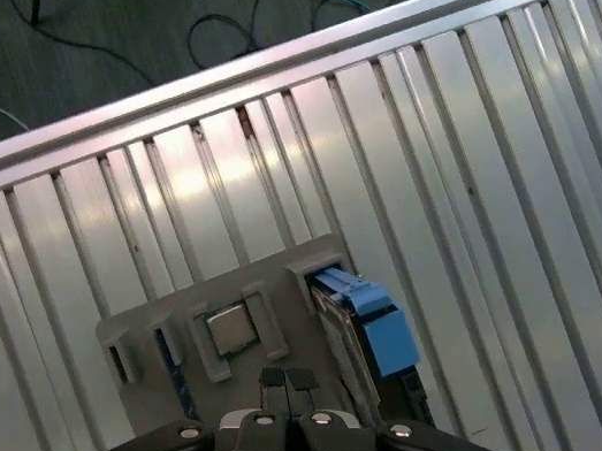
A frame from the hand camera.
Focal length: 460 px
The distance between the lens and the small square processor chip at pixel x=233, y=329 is 13.9 in.
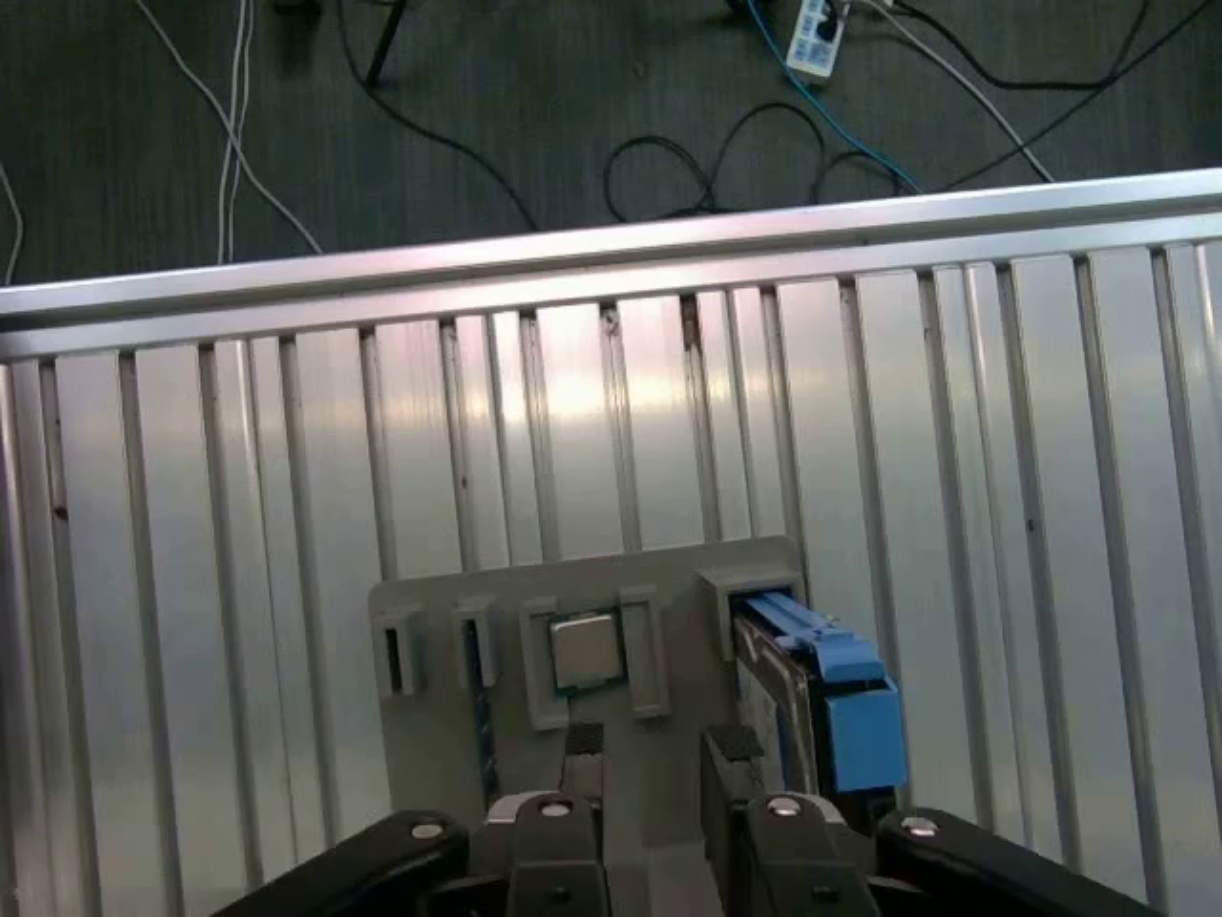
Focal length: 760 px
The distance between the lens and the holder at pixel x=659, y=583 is 14.2 in.
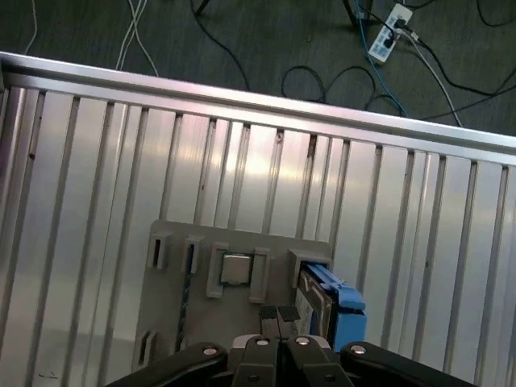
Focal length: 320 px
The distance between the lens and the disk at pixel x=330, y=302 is 8.6 in.
